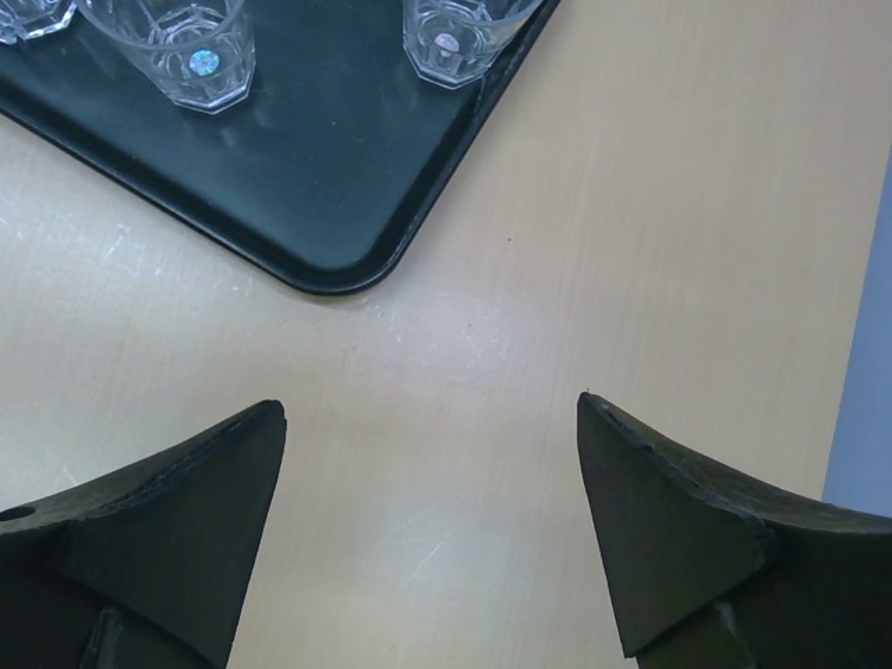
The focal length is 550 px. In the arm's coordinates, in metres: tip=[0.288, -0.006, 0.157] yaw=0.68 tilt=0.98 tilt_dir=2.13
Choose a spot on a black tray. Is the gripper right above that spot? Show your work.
Black tray: at (317, 177)
Going straight down, the gripper lands at: (391, 402)
Offset right in the picture ≈ -0.038 m
Offset up in the picture ≈ 0.113 m
Picture right, in the arm's axes = (cos(yaw), sin(yaw)) = (cos(0.68), sin(0.68)) = (0.778, 0.629)
Picture up, in the arm's axes = (-sin(yaw), cos(yaw)) = (-0.629, 0.778)
Move = offset right × picture right + offset up × picture up = -0.038 × (0.778, 0.629) + 0.113 × (-0.629, 0.778) = (-0.101, 0.064) m
Target = tip + move = (0.288, -0.006) + (-0.101, 0.064) = (0.187, 0.058) m
Distance to move = √((-0.101)² + 0.064²) = 0.120 m
Lined up (within 0.02 m)? 0.120 ≥ 0.02, so no
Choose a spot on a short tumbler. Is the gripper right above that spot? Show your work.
Short tumbler: at (209, 80)
Going straight down, the gripper lands at: (391, 402)
Offset right in the picture ≈ -0.083 m
Offset up in the picture ≈ 0.143 m
Picture right, in the arm's axes = (cos(yaw), sin(yaw)) = (cos(0.68), sin(0.68)) = (0.778, 0.629)
Picture up, in the arm's axes = (-sin(yaw), cos(yaw)) = (-0.629, 0.778)
Move = offset right × picture right + offset up × picture up = -0.083 × (0.778, 0.629) + 0.143 × (-0.629, 0.778) = (-0.155, 0.059) m
Target = tip + move = (0.288, -0.006) + (-0.155, 0.059) = (0.133, 0.053) m
Distance to move = √((-0.155)² + 0.059²) = 0.166 m
Lined up (within 0.02 m)? 0.166 ≥ 0.02, so no
